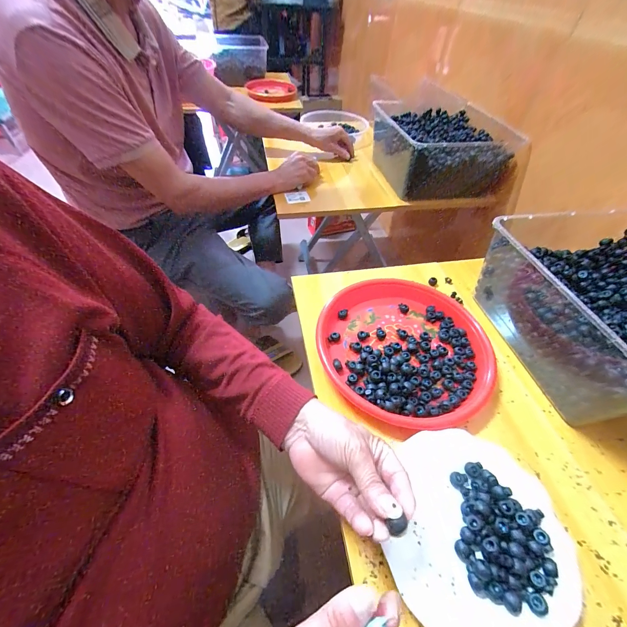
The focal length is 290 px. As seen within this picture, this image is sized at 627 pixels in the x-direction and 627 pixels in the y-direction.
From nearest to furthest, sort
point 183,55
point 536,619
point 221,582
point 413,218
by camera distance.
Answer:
point 536,619
point 221,582
point 183,55
point 413,218

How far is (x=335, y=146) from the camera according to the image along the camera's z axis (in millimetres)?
942

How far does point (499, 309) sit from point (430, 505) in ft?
1.05

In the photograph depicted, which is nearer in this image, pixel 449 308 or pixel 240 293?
pixel 449 308

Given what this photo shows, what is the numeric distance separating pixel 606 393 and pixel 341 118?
1.17 m

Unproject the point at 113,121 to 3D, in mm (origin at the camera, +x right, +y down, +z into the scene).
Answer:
(-344, -331, 505)

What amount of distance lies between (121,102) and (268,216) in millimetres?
621

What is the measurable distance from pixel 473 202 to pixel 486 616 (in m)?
0.86

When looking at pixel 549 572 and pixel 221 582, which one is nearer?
pixel 549 572

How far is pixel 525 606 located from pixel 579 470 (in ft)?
0.57

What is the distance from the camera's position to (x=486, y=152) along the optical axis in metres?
0.72

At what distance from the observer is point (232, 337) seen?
1.195 ft

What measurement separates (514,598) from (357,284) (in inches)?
15.95

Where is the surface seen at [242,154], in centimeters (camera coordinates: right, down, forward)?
(-46.7, -104.2, 191.4)

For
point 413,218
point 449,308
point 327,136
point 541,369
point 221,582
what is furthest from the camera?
point 413,218

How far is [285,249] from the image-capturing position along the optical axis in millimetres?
1405

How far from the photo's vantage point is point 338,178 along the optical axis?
0.96 m

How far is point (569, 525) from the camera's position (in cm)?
32.0

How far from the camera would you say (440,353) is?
440 mm

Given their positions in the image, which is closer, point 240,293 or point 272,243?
point 240,293

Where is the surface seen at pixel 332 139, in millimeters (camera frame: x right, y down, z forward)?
(58, -546, 914)

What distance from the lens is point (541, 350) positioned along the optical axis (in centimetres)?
41.0

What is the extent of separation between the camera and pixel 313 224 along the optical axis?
1567mm
